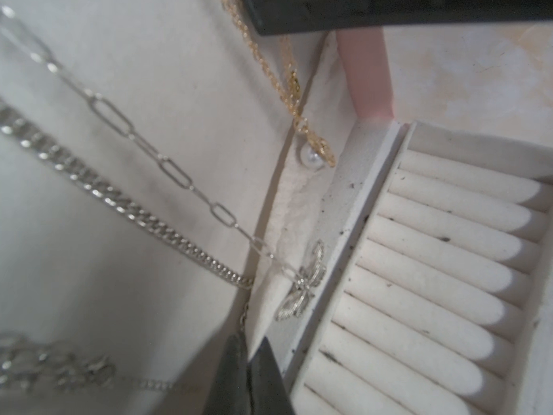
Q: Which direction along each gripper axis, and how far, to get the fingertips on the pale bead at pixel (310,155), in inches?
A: Head 1.2 inches to the right, 1.9 inches up and 1.9 inches forward.
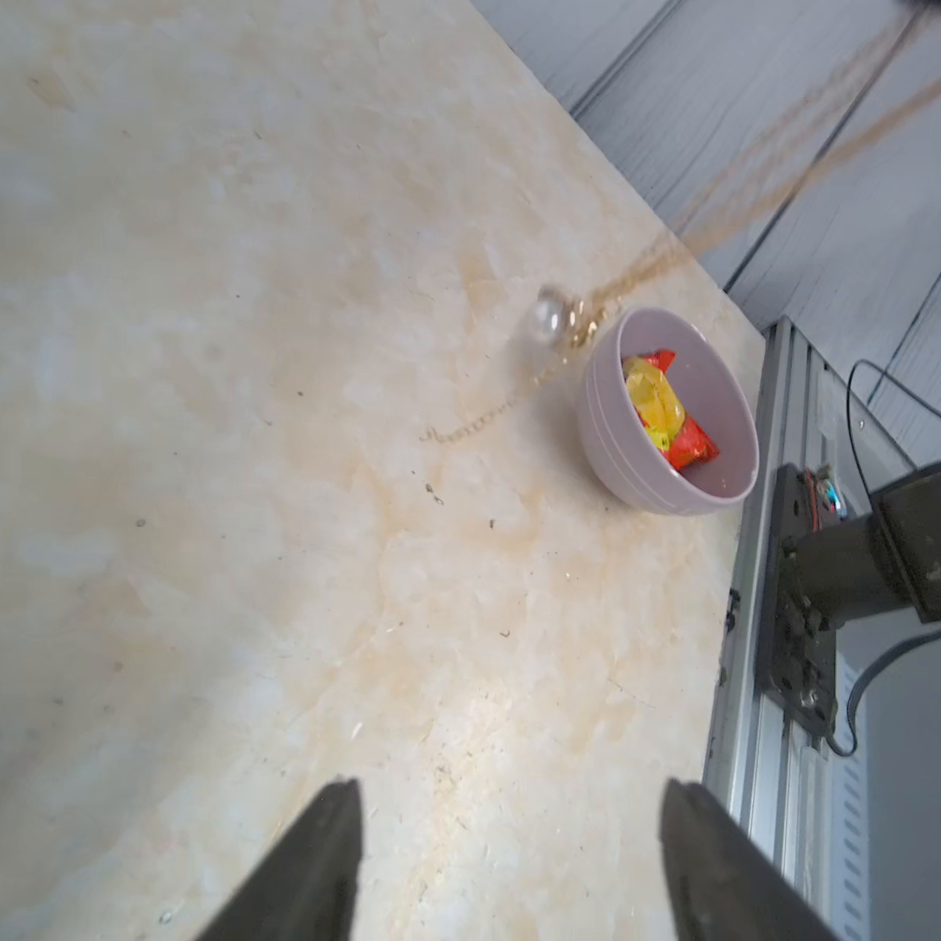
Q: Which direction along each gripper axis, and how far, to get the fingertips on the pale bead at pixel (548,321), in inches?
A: Head 1.4 inches to the right, 1.1 inches up and 11.5 inches forward.
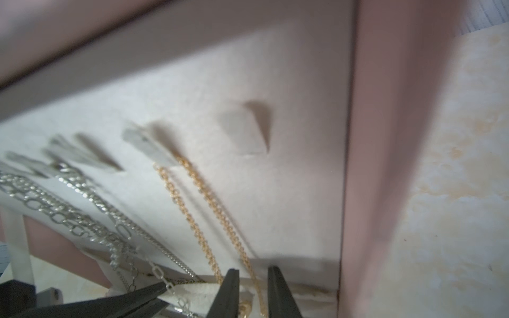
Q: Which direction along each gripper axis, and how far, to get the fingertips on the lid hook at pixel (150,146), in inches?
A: Head 1.2 inches to the left, 2.7 inches up and 0.4 inches back.
